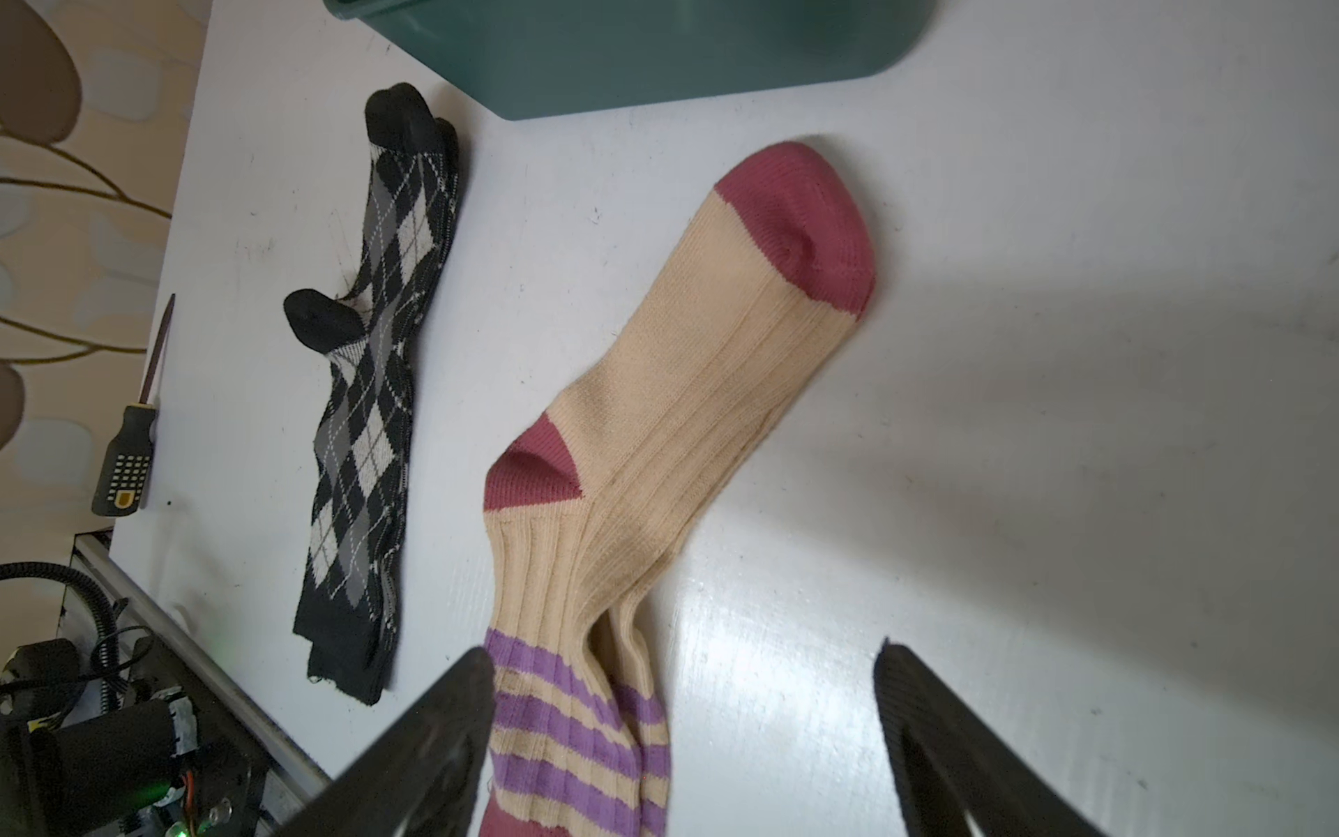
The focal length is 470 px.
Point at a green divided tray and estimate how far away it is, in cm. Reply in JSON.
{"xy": [537, 56], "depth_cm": 19.0}
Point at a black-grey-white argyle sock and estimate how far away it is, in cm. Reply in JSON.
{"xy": [360, 329], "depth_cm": 27.7}
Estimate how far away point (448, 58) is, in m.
0.199
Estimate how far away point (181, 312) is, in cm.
42.5
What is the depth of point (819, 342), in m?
0.167
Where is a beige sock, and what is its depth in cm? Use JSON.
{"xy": [602, 486], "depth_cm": 20.3}
